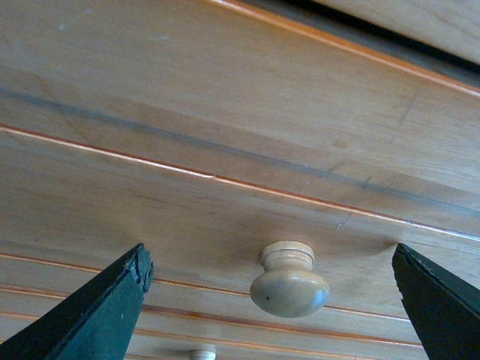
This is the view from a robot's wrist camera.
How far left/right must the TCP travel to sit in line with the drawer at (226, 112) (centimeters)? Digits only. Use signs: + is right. -1.1
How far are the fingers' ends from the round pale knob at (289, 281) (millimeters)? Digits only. 15
